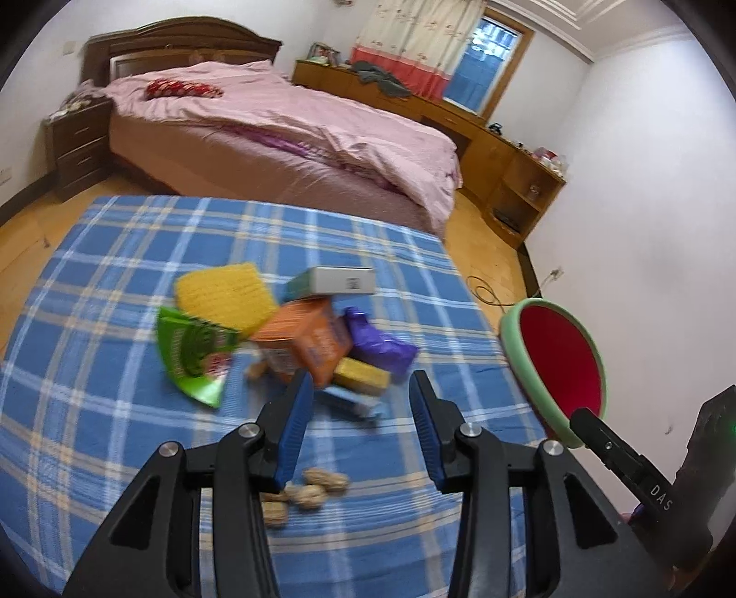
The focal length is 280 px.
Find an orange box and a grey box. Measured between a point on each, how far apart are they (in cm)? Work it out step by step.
Orange box: at (304, 340), depth ≈ 16.9 cm
Grey box: at (335, 280), depth ≈ 18.8 cm
Gap across the image ≈ 4.1 cm
Depth gap = 18.8 − 16.9 = 1.9 cm
Straight-line distance = √(gap across the image² + depth gap²) = √(4.1² + 1.9²) = 4.5 cm
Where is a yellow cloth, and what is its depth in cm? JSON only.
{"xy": [225, 294], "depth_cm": 21.8}
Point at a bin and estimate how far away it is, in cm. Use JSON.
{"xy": [556, 363], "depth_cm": 43.3}
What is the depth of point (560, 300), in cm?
133.4
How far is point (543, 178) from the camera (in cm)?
199.3
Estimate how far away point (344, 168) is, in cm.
79.7
